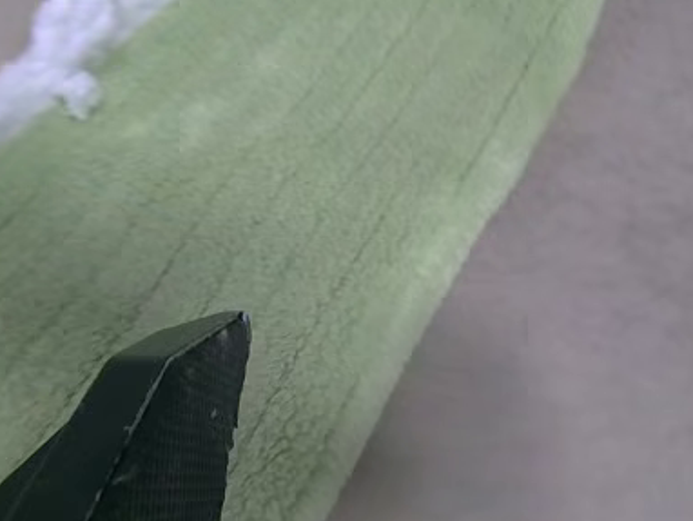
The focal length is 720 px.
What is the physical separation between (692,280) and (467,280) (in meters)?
0.06

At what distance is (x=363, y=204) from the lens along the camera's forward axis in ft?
0.56

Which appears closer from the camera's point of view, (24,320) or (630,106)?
(24,320)

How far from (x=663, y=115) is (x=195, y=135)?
0.13 meters

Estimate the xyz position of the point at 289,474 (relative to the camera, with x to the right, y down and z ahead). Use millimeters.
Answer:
(-10, 40, 135)

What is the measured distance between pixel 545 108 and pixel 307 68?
67mm

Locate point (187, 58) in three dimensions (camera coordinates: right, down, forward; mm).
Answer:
(-40, -52, 188)

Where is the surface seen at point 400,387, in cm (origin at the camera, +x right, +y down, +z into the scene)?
(1.1, 2.6, 14.8)

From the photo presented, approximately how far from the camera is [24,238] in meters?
0.15

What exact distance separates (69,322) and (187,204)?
0.117 ft

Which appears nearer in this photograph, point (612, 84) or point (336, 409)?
point (336, 409)

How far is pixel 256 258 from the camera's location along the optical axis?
15.7cm

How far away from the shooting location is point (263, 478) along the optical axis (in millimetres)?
133

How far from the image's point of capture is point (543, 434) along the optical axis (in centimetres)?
14.7

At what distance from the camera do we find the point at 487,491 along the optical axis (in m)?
0.14

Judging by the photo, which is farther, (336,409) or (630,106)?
(630,106)

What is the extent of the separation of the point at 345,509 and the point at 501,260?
69 millimetres

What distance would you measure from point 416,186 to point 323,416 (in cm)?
6.4

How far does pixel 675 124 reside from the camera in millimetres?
202

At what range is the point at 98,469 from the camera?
0.06 meters

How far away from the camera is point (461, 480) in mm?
139
